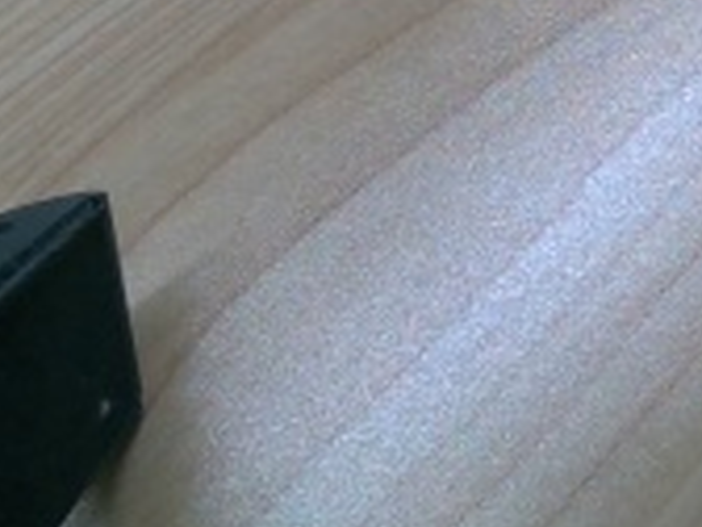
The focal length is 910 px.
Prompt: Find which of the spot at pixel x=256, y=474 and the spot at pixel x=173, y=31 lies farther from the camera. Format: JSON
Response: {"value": "spot at pixel x=173, y=31"}

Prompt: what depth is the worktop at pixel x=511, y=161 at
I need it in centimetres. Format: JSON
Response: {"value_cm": 10.6}

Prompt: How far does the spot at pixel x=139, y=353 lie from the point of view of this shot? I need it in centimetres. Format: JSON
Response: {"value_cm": 10.5}

